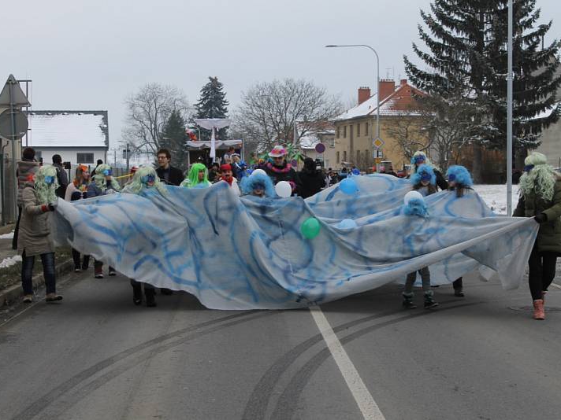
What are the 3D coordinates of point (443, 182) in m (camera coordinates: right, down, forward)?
(2.37, -0.41, 11.76)

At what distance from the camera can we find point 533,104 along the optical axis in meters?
49.4

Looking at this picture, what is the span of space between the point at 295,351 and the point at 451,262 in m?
3.98

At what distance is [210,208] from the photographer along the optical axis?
1032cm

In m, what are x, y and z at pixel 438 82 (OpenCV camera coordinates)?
(9.75, -7.86, 50.14)

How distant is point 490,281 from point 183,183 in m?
4.98

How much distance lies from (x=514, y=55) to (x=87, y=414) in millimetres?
47011

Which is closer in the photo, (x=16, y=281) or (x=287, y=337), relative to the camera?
(x=287, y=337)

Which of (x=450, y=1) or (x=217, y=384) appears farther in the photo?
(x=450, y=1)

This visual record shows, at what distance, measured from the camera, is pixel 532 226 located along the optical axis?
9548 millimetres

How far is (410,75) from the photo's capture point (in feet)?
167

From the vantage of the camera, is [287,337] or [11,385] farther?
[287,337]

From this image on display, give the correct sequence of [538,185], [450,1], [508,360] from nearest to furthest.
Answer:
1. [508,360]
2. [538,185]
3. [450,1]

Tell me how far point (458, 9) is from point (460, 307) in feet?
138

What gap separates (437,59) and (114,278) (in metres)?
40.2

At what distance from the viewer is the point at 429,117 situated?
4871 cm

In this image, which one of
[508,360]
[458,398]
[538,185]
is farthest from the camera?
[538,185]

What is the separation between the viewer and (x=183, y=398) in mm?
6007

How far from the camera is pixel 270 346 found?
7.75 metres

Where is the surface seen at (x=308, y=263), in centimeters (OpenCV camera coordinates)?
(35, 67, 1024)

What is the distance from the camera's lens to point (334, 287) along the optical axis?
9.85 m

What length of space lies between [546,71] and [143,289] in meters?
43.5

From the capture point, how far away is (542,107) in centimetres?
4889
